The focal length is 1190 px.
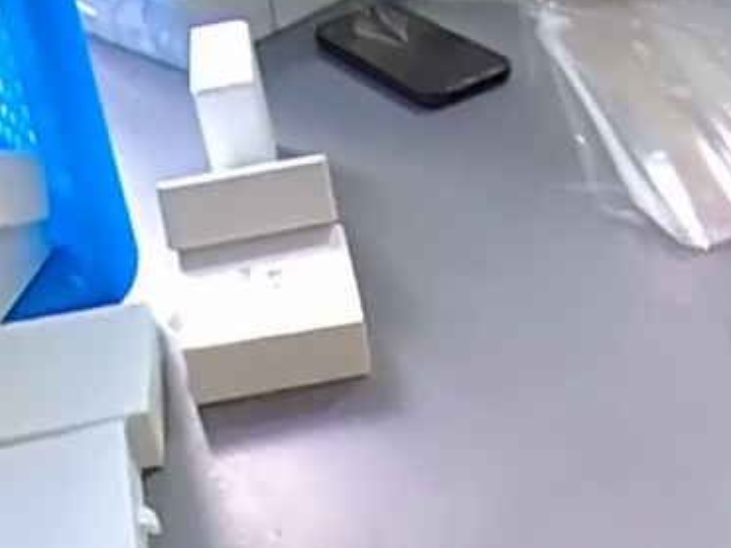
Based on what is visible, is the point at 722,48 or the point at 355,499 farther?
the point at 722,48

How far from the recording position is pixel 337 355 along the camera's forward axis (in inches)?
23.80

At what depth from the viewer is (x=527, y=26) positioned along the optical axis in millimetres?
935

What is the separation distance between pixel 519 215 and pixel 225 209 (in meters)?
0.186

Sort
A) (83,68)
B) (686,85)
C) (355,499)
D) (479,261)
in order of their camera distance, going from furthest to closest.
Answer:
1. (686,85)
2. (479,261)
3. (83,68)
4. (355,499)

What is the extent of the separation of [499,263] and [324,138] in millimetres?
189

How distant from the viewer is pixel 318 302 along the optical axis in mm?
615

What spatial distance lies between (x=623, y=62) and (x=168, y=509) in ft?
1.608

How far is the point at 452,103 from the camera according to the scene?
85.9cm

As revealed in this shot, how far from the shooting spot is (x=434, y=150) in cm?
79.8

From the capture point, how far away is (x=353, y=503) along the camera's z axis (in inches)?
21.59

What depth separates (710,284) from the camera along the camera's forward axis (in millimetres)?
643

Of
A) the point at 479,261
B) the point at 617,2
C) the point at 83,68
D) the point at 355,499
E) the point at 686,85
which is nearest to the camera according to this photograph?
the point at 355,499

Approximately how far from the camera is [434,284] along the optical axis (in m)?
0.688

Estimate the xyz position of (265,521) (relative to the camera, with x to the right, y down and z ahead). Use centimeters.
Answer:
(-4.5, 11.2, 54.4)

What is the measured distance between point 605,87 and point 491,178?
0.528 feet

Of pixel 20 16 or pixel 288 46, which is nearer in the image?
pixel 20 16

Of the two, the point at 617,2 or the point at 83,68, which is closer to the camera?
the point at 83,68

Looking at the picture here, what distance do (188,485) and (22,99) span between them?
216 mm

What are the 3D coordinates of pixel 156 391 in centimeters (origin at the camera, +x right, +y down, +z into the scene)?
(-10.4, 5.8, 60.4)

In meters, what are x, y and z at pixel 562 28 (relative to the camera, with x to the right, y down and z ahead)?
(0.154, -0.192, 0.928)

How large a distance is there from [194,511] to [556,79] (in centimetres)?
45.8

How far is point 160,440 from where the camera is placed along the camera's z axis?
0.581 meters
